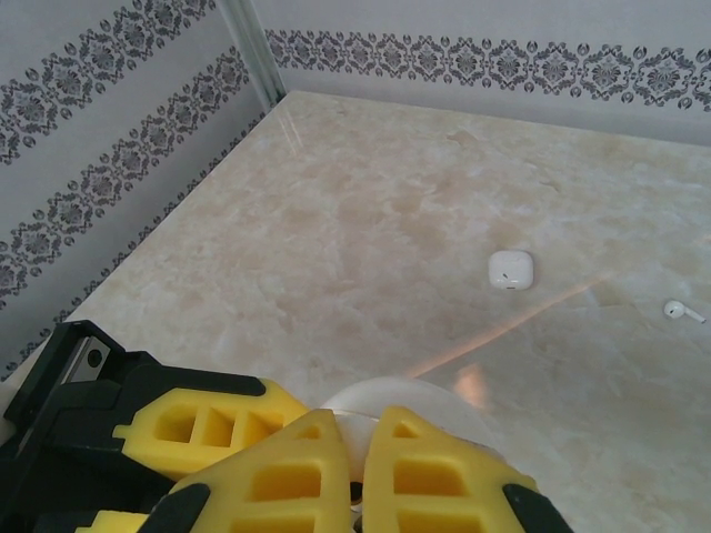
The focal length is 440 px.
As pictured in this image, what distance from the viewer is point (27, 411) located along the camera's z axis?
0.125 metres

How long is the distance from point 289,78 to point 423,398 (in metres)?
0.827

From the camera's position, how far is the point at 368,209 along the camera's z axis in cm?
58.4

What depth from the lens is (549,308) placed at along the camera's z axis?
438 millimetres

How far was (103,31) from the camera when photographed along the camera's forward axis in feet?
1.943

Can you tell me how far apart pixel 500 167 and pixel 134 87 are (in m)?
0.545

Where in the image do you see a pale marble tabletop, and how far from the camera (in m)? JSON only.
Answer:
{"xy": [367, 222], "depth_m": 0.569}

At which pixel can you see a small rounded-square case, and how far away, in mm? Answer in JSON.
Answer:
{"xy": [510, 270], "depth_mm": 450}

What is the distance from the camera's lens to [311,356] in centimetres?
47.1

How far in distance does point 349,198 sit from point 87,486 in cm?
51.4

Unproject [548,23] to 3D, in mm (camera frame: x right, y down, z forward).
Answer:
(230, -296, 518)

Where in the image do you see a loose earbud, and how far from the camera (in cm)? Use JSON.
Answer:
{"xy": [681, 310], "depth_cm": 39.8}

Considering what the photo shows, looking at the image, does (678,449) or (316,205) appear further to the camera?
(316,205)

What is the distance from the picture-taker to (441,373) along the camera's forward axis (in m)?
0.425

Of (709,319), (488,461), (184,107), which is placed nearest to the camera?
(488,461)

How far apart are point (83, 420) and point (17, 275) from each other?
0.619 m

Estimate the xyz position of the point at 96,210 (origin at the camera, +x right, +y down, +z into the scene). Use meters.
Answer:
(-0.393, -0.092, 0.656)

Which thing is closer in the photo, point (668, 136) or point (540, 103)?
point (668, 136)

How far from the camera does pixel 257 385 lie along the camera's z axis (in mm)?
126

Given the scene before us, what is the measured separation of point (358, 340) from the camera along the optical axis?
1.539ft
